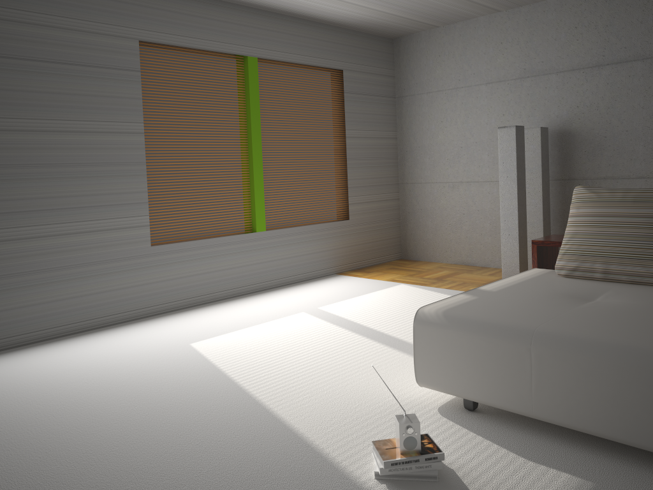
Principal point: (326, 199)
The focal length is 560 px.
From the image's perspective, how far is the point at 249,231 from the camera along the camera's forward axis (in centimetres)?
626

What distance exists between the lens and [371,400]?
3175mm

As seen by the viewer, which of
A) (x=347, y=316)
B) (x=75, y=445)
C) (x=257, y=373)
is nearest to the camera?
(x=75, y=445)

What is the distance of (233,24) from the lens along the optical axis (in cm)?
602

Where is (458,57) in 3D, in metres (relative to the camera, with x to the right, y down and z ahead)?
(1.70, -1.83, 7.28)

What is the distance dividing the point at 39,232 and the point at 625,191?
4446 mm

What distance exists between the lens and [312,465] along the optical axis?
249 centimetres

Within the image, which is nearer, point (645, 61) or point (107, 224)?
point (107, 224)

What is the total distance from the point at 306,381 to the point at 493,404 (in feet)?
3.93

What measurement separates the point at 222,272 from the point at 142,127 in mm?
1700

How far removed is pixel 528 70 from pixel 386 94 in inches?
77.9

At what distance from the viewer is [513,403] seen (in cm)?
270

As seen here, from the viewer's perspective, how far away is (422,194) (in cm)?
781

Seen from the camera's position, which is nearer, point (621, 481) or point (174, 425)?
point (621, 481)

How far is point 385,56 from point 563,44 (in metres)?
2.40

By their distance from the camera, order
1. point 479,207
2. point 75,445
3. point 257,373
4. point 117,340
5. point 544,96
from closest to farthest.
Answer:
point 75,445 → point 257,373 → point 117,340 → point 544,96 → point 479,207

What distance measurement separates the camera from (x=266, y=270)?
20.8 feet

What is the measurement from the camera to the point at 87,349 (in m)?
4.39

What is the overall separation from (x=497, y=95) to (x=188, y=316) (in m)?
4.46

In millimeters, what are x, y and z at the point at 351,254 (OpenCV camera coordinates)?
(329, 710, 7365)

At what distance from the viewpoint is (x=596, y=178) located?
6.18m

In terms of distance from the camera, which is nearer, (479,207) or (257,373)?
(257,373)

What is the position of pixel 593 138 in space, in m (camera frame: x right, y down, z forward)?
(2.92, -0.67, 6.17)
